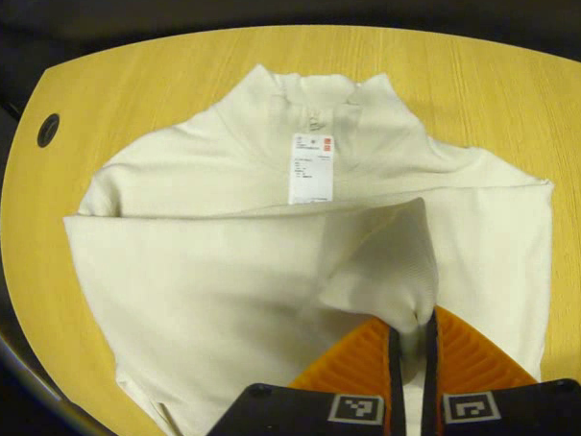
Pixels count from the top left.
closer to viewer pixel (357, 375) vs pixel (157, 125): Pixel (357, 375).
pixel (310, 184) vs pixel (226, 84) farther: Pixel (226, 84).
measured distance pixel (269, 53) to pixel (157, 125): 16.2 cm.
